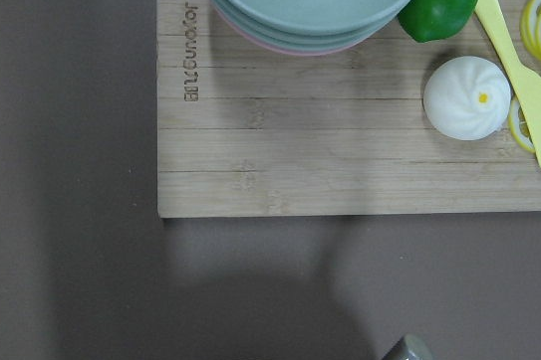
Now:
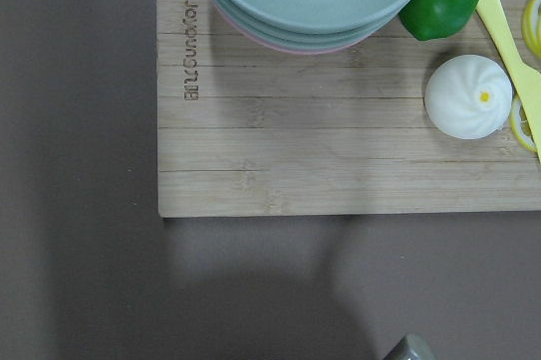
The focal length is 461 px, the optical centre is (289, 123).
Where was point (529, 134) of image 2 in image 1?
[528, 135]
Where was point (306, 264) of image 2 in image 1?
[305, 264]
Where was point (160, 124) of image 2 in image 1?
[160, 125]
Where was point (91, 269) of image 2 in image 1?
[91, 269]
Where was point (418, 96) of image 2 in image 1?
[417, 98]
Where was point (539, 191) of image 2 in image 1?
[538, 192]
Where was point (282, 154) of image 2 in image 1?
[281, 155]
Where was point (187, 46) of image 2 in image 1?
[187, 47]
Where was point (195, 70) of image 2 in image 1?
[195, 71]
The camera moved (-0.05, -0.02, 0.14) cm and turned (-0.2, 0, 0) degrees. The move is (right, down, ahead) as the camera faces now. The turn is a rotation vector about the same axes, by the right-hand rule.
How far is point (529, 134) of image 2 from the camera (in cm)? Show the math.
In image 1: (528, 135)
Lens distortion: small
With the camera's turn undone = (528, 135) rotated by (0.2, 0, 0) degrees = (528, 133)
Disparity in x = 528 - 529 = -1 px, too small to triangulate
Depth ≈ 34.4 cm
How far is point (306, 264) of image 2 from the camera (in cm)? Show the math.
In image 1: (305, 264)
Lens distortion: small
With the camera's turn undone = (305, 264) rotated by (0.2, 0, 0) degrees = (305, 262)
Disparity in y = 262 - 264 = -2 px, too small to triangulate
Depth ≈ 35.3 cm
